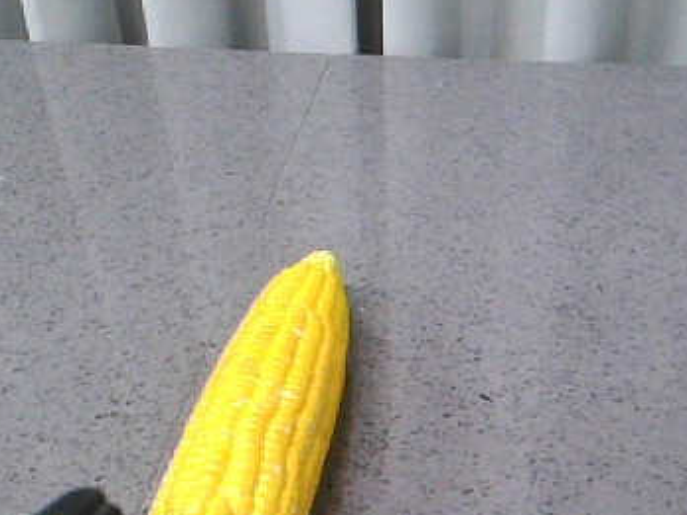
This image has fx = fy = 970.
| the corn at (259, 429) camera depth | 31.7 centimetres |
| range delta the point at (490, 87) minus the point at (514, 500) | 30.0 centimetres |
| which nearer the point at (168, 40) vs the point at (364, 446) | the point at (364, 446) |
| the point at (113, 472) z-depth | 37.3 centimetres |
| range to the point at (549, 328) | 43.3 centimetres |
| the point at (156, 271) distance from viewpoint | 48.4 centimetres |
